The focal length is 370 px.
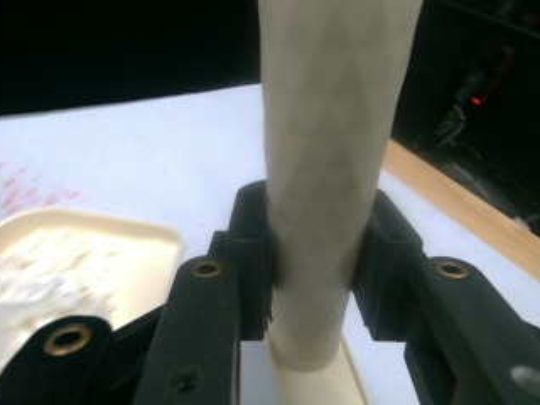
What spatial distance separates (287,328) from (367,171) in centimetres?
6.0

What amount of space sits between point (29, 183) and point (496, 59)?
1.870 metres

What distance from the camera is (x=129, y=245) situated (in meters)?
0.245

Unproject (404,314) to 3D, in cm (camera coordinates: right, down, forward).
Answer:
(2.9, 2.5, 7.9)

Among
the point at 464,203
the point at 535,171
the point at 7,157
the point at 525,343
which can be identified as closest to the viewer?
the point at 525,343

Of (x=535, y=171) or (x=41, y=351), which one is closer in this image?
(x=41, y=351)

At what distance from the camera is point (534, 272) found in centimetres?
32.2

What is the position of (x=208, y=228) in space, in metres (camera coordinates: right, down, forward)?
(-0.045, 0.019, 0.269)

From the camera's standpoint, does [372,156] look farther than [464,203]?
No

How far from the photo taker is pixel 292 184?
0.073 metres

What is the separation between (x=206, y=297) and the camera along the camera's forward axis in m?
0.064

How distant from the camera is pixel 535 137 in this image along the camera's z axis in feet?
4.795

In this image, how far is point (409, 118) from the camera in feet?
4.699

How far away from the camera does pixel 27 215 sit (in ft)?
0.809

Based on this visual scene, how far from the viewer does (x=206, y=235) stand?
0.264 meters

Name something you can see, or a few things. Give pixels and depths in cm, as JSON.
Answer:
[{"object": "cream brush handle", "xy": [326, 169], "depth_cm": 6.8}]

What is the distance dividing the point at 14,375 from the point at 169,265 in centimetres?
19.0

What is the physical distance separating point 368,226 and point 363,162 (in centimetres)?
2.1
